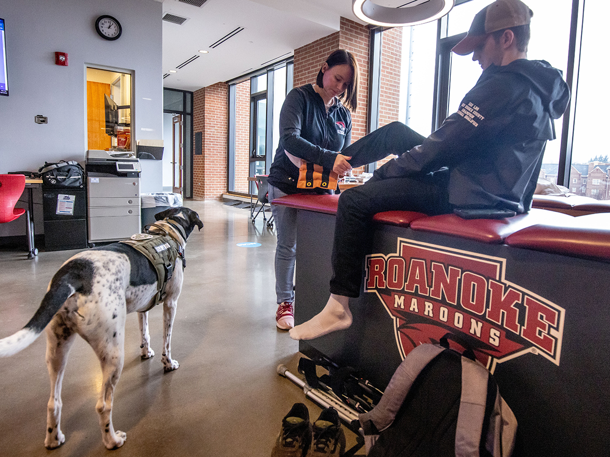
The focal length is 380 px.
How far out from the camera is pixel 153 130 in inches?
209

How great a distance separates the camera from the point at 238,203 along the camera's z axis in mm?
9881

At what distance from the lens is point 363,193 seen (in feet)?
4.55

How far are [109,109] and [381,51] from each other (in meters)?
4.41

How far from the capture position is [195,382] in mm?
1688

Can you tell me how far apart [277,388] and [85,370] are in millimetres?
906

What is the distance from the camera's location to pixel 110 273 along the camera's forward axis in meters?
1.28

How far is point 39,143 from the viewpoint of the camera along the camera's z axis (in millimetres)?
4575

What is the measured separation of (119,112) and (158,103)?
74 centimetres

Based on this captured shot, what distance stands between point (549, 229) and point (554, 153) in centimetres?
382

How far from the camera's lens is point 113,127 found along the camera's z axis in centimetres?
581

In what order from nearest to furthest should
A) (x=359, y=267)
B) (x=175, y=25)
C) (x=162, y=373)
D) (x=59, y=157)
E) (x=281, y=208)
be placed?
(x=359, y=267), (x=162, y=373), (x=281, y=208), (x=59, y=157), (x=175, y=25)

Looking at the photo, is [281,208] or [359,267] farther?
[281,208]

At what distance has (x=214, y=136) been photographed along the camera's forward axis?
10526 millimetres

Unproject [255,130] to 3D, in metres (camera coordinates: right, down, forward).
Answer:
(-1.31, -2.60, 10.16)

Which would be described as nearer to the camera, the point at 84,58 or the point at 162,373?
the point at 162,373

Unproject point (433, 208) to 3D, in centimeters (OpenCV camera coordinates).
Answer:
(50, -8, 148)

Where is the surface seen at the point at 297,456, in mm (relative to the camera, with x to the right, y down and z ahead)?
(-21, 672, 1127)

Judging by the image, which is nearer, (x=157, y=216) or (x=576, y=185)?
(x=157, y=216)

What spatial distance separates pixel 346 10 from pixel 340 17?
0.23 metres

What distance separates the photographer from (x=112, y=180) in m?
4.46

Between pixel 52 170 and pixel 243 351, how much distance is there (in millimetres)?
3393

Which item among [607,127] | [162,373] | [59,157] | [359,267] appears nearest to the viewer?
[359,267]
